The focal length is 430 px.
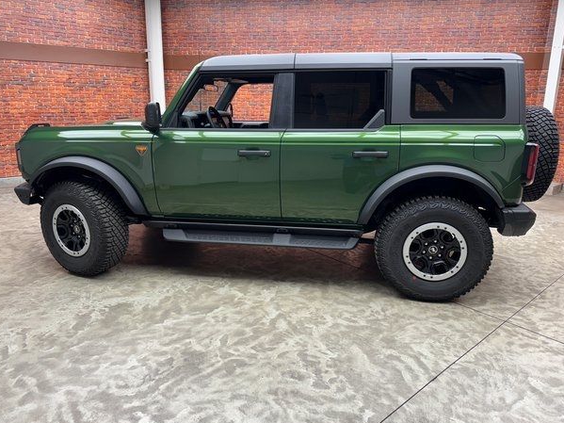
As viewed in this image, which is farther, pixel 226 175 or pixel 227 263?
pixel 227 263

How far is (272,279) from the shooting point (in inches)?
162

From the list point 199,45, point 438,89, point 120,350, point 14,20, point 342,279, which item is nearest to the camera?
point 120,350

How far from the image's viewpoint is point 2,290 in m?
3.77

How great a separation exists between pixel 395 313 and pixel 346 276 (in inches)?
32.4

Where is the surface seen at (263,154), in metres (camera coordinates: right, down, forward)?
(-0.16, -0.48, 3.58)

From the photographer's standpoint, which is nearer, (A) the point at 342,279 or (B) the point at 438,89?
(B) the point at 438,89

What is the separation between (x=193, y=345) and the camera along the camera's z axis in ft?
9.66

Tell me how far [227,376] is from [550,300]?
2.87 metres

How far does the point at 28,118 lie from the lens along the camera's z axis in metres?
8.37

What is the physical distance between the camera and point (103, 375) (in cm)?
261

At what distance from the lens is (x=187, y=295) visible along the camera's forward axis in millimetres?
3711

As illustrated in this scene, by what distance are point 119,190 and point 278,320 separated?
185 cm

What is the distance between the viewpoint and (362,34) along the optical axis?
898cm

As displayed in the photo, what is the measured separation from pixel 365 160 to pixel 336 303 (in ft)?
3.98

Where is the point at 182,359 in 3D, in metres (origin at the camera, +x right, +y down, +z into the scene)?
(-0.65, 0.96, 2.78)

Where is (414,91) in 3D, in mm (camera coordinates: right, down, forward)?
(1054, -949, 3405)

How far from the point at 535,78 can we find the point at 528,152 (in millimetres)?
6535

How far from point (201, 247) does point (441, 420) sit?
3.32 metres

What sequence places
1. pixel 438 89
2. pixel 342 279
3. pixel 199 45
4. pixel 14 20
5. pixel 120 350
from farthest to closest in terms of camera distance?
pixel 199 45 > pixel 14 20 > pixel 342 279 > pixel 438 89 > pixel 120 350

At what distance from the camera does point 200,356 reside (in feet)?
9.23

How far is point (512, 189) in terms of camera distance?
334 centimetres

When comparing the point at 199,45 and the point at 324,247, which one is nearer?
the point at 324,247
